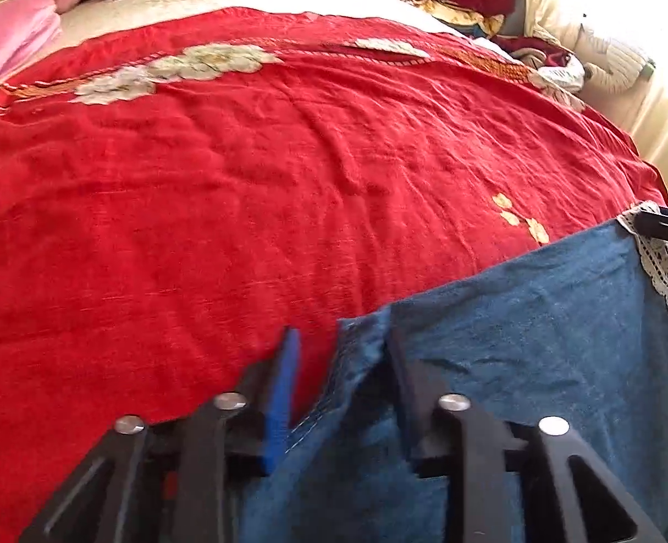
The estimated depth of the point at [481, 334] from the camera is 12.6 centimetres.
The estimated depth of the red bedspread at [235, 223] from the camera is 15.0 centimetres.
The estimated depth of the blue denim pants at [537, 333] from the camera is 12.8 centimetres.
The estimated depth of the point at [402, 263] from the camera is 15.4 centimetres.
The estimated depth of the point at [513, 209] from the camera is 20.1 centimetres.
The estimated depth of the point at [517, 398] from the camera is 11.1 centimetres.
